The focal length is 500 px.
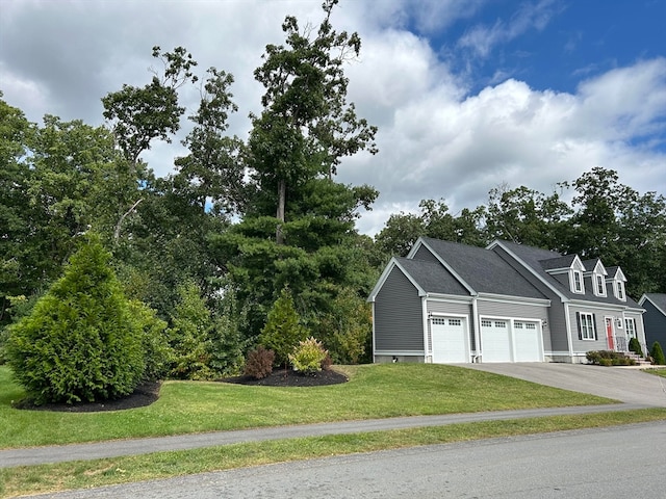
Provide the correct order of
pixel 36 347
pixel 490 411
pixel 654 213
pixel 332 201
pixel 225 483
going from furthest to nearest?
pixel 654 213
pixel 332 201
pixel 490 411
pixel 36 347
pixel 225 483

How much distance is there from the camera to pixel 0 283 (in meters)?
27.2

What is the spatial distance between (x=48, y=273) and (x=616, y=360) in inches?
1248

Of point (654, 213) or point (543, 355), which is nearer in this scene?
point (543, 355)

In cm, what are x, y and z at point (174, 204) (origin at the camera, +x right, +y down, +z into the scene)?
(-964, -275, 3030)

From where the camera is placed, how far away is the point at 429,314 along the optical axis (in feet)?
76.3

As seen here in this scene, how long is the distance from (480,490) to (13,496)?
199 inches

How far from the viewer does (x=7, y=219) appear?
2603cm

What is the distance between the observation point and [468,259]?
1138 inches

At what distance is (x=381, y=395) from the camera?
14430 millimetres

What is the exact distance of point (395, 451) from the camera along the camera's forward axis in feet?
25.3

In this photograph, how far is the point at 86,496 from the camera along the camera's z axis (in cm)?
535

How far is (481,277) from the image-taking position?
27.0 metres

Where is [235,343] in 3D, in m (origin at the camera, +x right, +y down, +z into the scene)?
(-3.51, 3.39, 17.98)

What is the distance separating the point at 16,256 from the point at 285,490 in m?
26.8

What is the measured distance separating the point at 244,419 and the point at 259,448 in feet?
9.01

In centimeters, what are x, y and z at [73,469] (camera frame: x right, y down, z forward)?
(-335, 284, 644)

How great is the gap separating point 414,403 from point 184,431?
637 cm

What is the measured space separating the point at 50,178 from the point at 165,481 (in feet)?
80.2

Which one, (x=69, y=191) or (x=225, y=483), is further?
(x=69, y=191)

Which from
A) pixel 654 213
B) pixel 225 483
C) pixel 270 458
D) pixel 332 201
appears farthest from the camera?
pixel 654 213

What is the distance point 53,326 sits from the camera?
1085 cm
